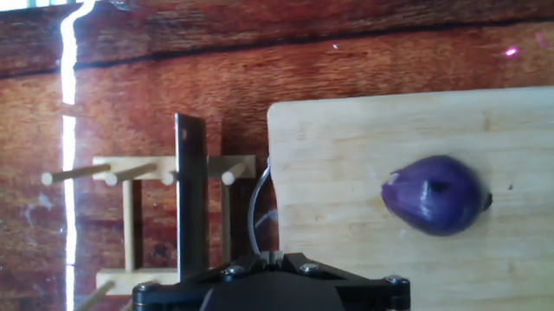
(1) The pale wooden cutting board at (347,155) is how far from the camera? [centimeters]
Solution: 37.0 cm
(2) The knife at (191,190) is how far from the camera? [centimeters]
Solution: 32.0 cm
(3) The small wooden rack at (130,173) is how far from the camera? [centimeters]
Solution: 30.9 cm
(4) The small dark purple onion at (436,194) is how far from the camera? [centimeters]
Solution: 34.1 cm
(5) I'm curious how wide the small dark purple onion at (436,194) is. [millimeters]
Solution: 72 mm
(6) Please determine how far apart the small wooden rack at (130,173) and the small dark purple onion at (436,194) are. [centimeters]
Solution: 25.7 cm
